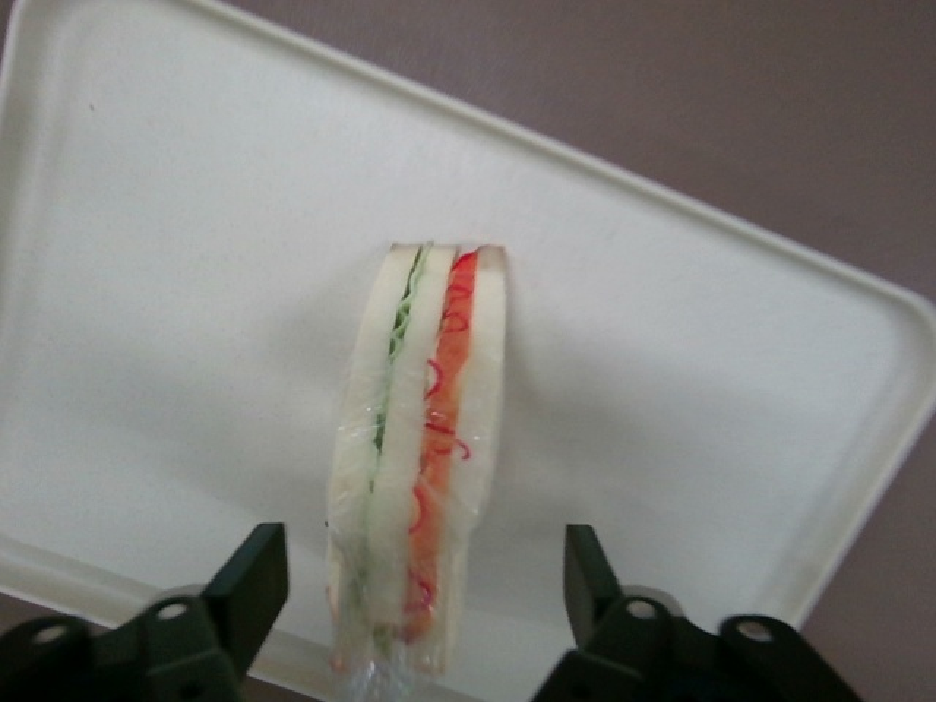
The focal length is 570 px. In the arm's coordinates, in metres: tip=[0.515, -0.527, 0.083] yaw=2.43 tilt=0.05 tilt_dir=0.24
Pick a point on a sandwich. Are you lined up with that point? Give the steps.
Sandwich: pixel (426, 452)
Going straight down, the gripper lands at: (429, 540)
Gap right in the image ≈ -0.001 m
Gap up in the image ≈ 0.024 m
Image right, in the arm's axes = (cos(yaw), sin(yaw)) = (cos(2.43), sin(2.43)) = (-0.757, 0.653)
Image up, in the arm's axes = (-sin(yaw), cos(yaw)) = (-0.653, -0.757)
Move = gap right * image right + gap up * image up = -0.001 * (-0.757, 0.653) + 0.024 * (-0.653, -0.757) = (-0.015, -0.019) m
New position = tip + move = (0.515, -0.527) + (-0.015, -0.019) = (0.500, -0.546) m
Length of the move = sqrt((-0.015)^2 + (-0.019)^2) = 0.024 m
Lined up (within 0.02 m)? 0.024 >= 0.02, so no
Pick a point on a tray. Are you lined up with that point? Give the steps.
Tray: pixel (190, 293)
Going straight down, the gripper lands at: (429, 540)
Gap right in the image ≈ -0.104 m
Gap up in the image ≈ 0.066 m
Image right, in the arm's axes = (cos(yaw), sin(yaw)) = (cos(2.43), sin(2.43)) = (-0.757, 0.653)
Image up, in the arm's axes = (-sin(yaw), cos(yaw)) = (-0.653, -0.757)
Move = gap right * image right + gap up * image up = -0.104 * (-0.757, 0.653) + 0.066 * (-0.653, -0.757) = (0.036, -0.118) m
New position = tip + move = (0.515, -0.527) + (0.036, -0.118) = (0.551, -0.645) m
Length of the move = sqrt(0.036^2 + (-0.118)^2) = 0.123 m
Lined up (within 0.02 m)? 0.123 >= 0.02, so no
